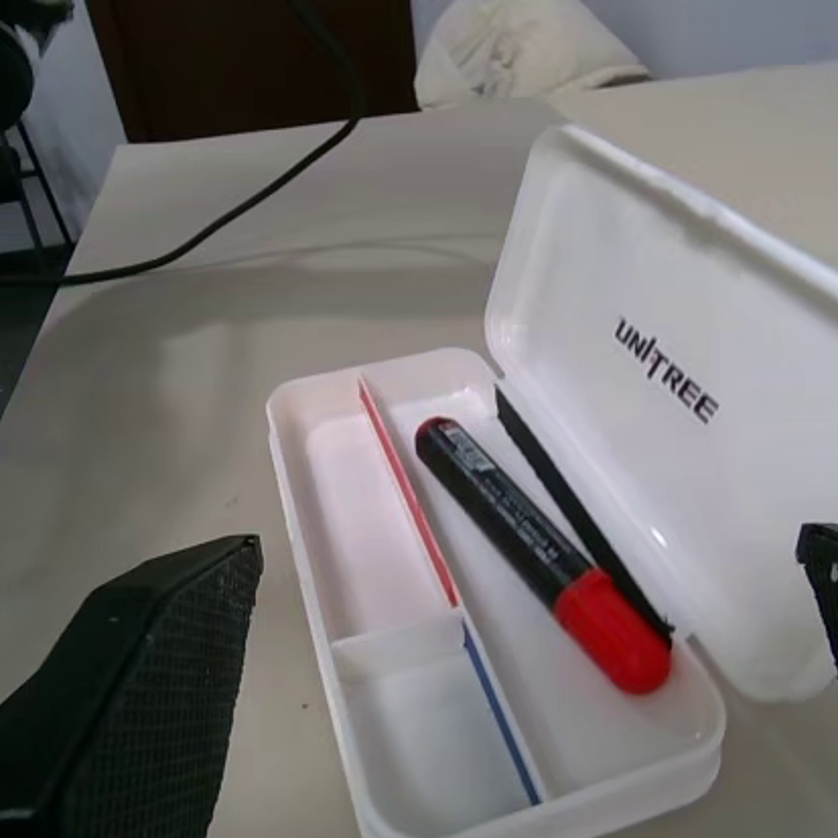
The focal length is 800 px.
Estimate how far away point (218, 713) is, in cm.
8.5
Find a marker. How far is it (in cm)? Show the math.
Position in the image: (583, 597)
Opposite edges: (520, 573), (563, 536)
Span in the image = sqrt((563 - 520)^2 + (573 - 536)^2) = 57 px
Real span: about 1.6 cm
Depth = focal length * real span / span in the image = 800 * 1.6 / 57 = 22.5 cm
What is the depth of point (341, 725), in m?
0.180
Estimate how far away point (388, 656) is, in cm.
20.6
